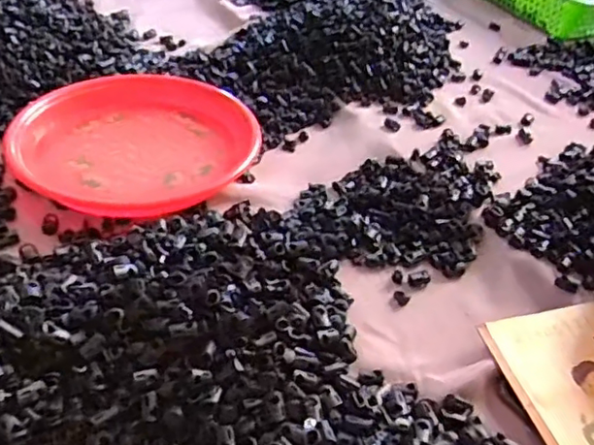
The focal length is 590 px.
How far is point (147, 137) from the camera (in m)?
0.629
